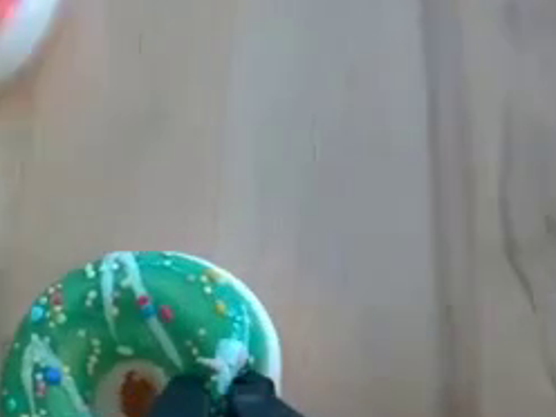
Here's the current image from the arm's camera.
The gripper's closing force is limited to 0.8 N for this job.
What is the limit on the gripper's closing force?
The closing force is limited to 0.8 N.
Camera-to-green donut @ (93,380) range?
about 10.5 centimetres
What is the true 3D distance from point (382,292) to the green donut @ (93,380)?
about 4.8 centimetres
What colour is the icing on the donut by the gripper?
Green
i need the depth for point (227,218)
about 13.1 centimetres
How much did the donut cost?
The photo can't tell me what the donut cost.
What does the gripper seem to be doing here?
Picking up or placing a donut
